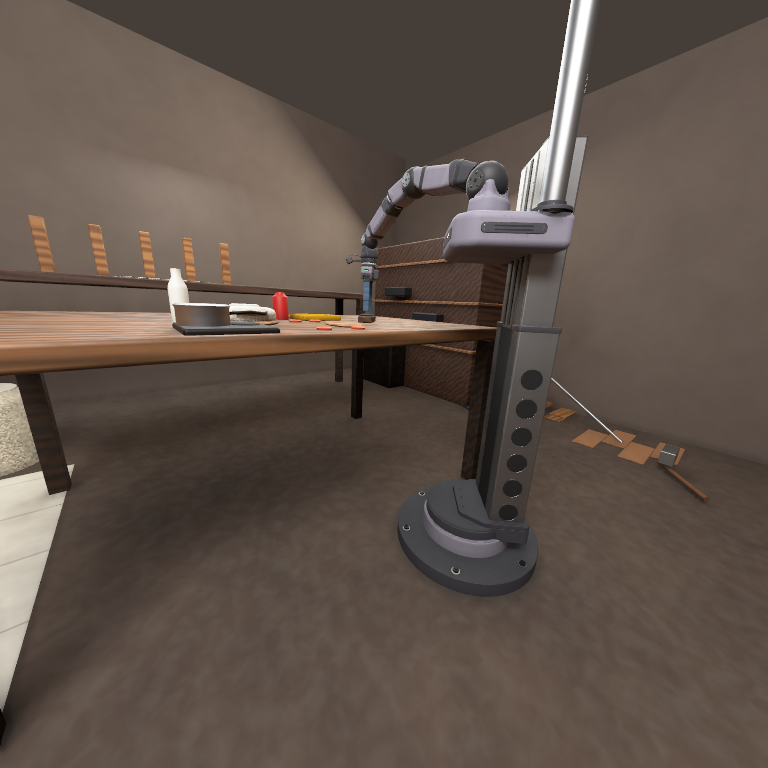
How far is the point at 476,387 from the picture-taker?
1.32 metres

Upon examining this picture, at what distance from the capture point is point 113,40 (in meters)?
1.96

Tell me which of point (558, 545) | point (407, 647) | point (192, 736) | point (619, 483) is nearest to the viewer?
point (192, 736)

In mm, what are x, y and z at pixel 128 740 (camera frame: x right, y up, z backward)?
(-473, -659, -552)

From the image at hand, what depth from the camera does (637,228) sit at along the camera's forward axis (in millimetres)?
2009

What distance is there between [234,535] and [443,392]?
1.97 meters

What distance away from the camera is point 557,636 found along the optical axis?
0.76m

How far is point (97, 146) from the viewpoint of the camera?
202.2cm

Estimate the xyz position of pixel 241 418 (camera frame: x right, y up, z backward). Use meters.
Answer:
(-0.978, -0.237, -2.048)

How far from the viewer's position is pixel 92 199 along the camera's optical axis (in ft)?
6.76

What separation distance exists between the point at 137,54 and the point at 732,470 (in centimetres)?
454.2

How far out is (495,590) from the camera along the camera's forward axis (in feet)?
2.80

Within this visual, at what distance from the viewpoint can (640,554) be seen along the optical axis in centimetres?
103.4

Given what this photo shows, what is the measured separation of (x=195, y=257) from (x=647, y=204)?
132.21 inches

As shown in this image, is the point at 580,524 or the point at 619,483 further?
the point at 619,483

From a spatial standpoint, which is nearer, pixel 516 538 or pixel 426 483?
pixel 516 538

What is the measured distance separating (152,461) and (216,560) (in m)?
0.84

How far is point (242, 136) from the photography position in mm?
2523

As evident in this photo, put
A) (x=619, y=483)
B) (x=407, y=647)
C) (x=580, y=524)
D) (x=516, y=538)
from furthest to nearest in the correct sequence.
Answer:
(x=619, y=483)
(x=580, y=524)
(x=516, y=538)
(x=407, y=647)

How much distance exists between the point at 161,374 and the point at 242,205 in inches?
64.22

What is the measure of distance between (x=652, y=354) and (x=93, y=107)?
4.09 meters

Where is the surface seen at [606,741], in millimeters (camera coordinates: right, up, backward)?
(431, -693, -578)

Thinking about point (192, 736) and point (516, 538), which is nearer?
point (192, 736)
